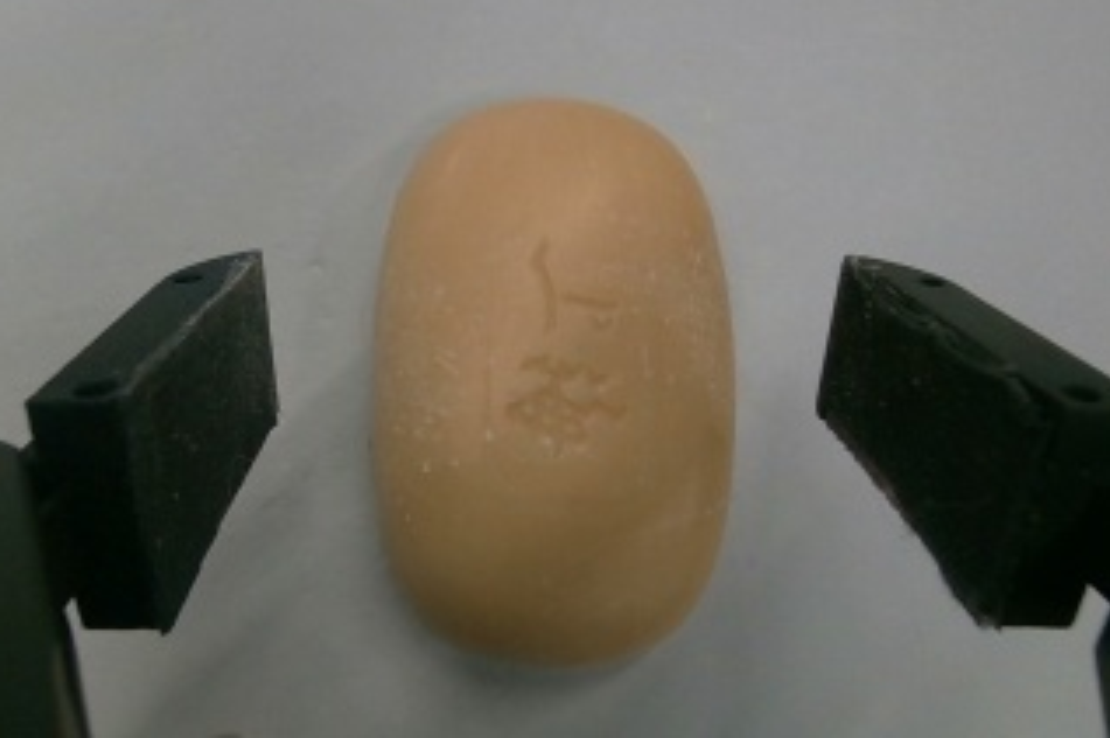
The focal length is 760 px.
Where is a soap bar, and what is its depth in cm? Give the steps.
Location: (555, 362)
Opposite edges: (553, 103), (553, 662)
Span in the image = 662 - 103 = 559 px
True span ~ 9.0 cm
Depth = focal length * true span / span in the image = 760 * 9.0 / 559 = 12.2 cm
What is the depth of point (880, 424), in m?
0.09
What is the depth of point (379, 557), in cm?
13.0
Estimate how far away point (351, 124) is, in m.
0.15
